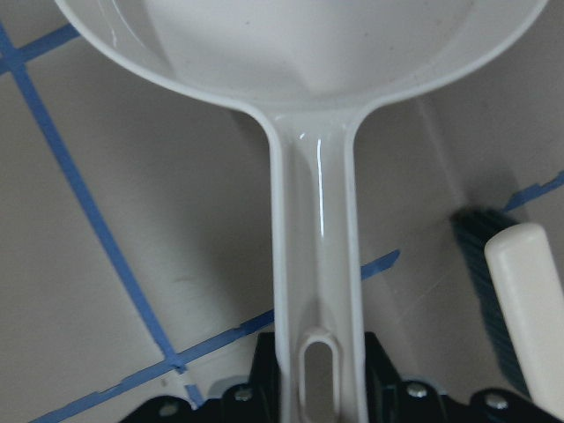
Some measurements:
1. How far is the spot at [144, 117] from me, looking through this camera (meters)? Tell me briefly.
The depth of the spot at [144, 117] is 0.258 m.
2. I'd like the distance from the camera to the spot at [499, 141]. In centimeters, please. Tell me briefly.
In this image, the depth of the spot at [499, 141] is roughly 26.2 cm.
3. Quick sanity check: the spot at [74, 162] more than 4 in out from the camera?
Yes.
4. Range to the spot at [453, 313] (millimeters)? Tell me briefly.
From where the picture was taken, the spot at [453, 313] is about 276 mm away.
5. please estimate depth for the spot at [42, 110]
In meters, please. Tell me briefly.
The distance from the camera to the spot at [42, 110] is 0.257 m.
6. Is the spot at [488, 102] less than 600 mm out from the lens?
Yes.
